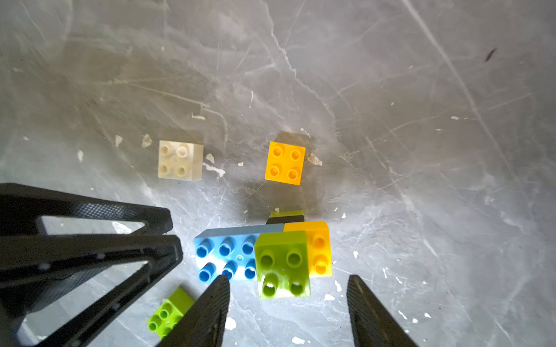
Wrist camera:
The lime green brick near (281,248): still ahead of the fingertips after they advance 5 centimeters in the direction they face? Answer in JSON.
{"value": false}
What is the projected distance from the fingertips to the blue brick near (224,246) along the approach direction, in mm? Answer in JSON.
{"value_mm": 38}
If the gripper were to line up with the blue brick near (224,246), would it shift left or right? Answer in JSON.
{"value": "left"}
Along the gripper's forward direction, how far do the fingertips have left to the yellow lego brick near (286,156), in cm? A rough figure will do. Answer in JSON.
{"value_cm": 10}
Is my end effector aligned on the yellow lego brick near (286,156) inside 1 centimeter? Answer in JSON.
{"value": false}
